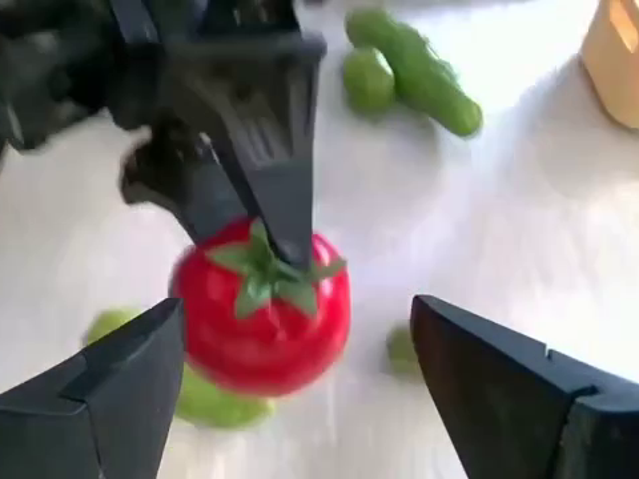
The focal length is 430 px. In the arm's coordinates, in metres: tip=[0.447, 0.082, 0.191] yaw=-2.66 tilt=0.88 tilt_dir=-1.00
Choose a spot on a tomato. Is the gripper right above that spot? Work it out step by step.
Tomato: pixel (261, 313)
Where the gripper would land: (309, 352)
Gap right in the image ≈ -0.015 m
Gap up in the image ≈ 0.011 m
Image right, in the arm's axes = (cos(yaw), sin(yaw)) = (cos(-2.66), sin(-2.66)) = (-0.886, -0.463)
Image up, in the arm's axes = (-sin(yaw), cos(yaw)) = (0.463, -0.886)
Move = gap right × image right + gap up × image up = -0.015 × (-0.886, -0.463) + 0.011 × (0.463, -0.886) = (0.018, -0.003) m
Goal = tip + move = (0.447, 0.082) + (0.018, -0.003) = (0.465, 0.079) m
Length of the move = √(0.018² + (-0.003)²) = 0.018 m
Lined up (within 0.02 m)? 0.018 < 0.02, so yes
